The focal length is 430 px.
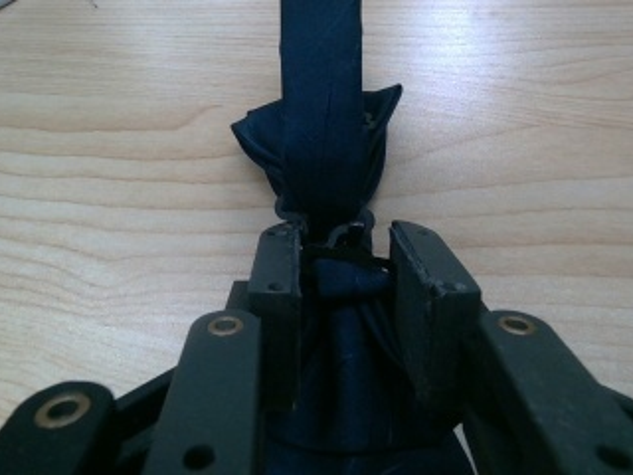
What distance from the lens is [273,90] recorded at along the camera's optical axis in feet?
0.524

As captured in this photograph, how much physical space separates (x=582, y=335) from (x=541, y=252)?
24mm

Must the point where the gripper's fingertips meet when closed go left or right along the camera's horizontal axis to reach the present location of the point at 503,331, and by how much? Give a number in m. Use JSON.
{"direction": "right", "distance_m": 0.022}

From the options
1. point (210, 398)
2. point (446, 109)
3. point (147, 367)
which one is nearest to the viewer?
point (210, 398)

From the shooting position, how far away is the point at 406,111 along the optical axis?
14.9 cm

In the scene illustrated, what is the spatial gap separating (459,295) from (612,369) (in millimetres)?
57

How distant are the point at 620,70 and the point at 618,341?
0.335 ft

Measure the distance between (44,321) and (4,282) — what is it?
0.068 ft

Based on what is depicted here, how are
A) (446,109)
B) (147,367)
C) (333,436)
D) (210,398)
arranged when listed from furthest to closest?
(446,109) > (147,367) > (333,436) > (210,398)

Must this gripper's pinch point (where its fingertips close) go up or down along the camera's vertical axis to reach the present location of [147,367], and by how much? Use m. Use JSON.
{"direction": "down", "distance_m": 0.027}

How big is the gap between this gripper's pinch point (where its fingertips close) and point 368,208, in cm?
1.5

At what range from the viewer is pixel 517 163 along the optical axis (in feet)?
0.439

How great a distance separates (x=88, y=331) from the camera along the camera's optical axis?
0.378 feet

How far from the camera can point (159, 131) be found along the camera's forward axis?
0.153 metres

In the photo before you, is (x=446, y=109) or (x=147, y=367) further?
(x=446, y=109)

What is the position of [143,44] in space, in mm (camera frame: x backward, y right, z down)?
(-181, -73, -82)

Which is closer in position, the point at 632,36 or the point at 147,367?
the point at 147,367

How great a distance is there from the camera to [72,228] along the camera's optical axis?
0.438 ft

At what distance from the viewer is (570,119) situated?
0.463ft

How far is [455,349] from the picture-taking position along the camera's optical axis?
0.248ft

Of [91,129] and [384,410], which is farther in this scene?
[91,129]

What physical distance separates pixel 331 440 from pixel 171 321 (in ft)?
0.180

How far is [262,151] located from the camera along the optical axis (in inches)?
4.82

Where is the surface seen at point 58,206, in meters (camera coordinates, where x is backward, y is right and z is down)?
(-0.139, -0.084, -0.010)

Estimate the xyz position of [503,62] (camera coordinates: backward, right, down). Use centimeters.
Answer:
(-15.8, 6.9, -6.4)

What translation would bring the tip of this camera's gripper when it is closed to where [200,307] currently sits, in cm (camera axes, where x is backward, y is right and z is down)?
(-0.4, -3.9, 1.3)
